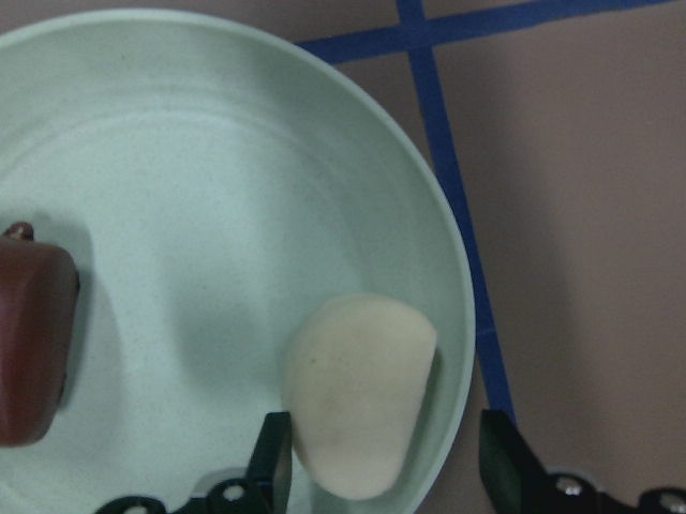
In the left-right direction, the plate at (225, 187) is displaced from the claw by 5 centimeters left.
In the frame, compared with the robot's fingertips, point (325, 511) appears lower.
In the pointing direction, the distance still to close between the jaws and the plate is 2 centimeters.
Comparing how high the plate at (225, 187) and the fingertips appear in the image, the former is higher.
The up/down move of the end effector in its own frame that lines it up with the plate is 8 centimeters up.
